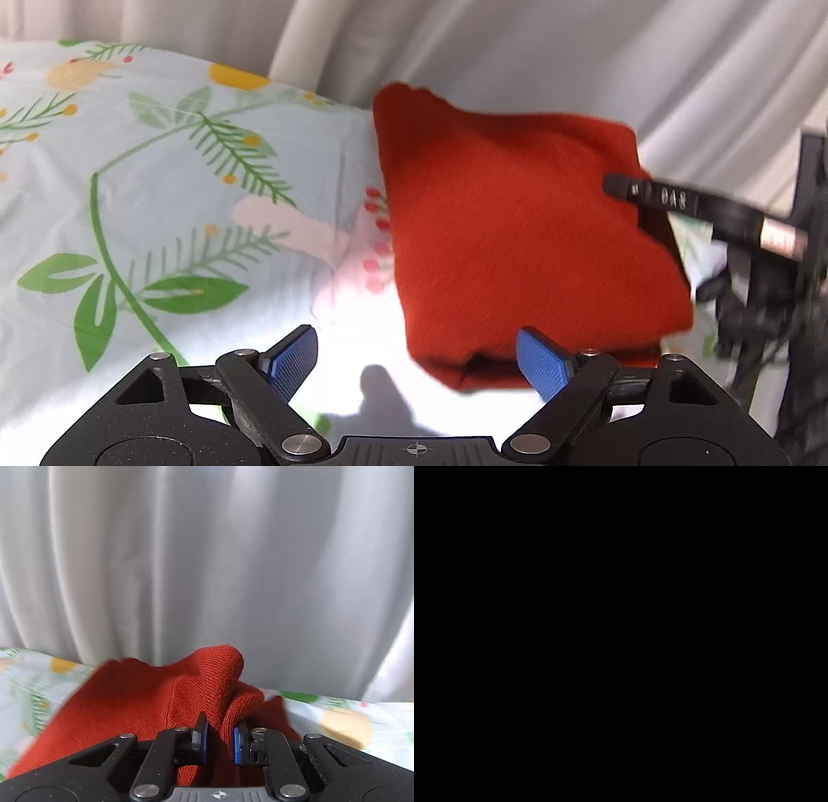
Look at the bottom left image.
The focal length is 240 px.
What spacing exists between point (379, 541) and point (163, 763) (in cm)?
31.3

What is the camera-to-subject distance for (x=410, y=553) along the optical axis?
219 millimetres

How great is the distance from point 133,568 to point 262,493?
0.20 m

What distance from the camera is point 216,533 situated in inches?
11.25

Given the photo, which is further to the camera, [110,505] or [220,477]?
[110,505]

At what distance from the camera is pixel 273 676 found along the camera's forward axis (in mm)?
374

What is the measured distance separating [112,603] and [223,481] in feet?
0.81

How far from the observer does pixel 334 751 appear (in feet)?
0.23

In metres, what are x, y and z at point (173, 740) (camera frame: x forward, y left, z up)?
(0.082, 0.012, -0.037)

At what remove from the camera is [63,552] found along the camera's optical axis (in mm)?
294

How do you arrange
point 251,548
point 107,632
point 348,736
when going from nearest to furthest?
point 348,736 → point 251,548 → point 107,632

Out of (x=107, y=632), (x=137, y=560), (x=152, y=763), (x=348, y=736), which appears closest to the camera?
(x=152, y=763)

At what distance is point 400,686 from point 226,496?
1.231 ft

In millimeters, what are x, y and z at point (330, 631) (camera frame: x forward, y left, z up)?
(314, -170, 6)

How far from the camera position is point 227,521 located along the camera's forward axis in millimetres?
274

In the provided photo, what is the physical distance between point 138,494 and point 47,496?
15.9 cm

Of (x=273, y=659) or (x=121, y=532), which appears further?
(x=273, y=659)

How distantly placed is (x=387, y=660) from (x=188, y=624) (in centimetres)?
30.9

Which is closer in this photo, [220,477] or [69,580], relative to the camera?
[220,477]

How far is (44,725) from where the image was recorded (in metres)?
0.26

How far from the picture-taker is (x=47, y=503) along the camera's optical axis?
28.5cm

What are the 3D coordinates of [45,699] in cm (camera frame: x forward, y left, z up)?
(29.6, 23.5, -8.7)

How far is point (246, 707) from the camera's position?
0.12 meters
